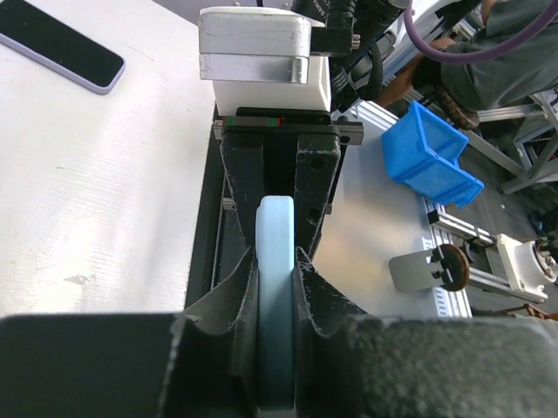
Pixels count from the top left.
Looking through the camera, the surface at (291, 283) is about 11cm away.
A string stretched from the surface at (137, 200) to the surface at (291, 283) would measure 36cm.
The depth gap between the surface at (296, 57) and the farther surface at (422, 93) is 201cm.
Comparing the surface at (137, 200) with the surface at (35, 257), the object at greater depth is the surface at (137, 200).
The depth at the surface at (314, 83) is 17cm.
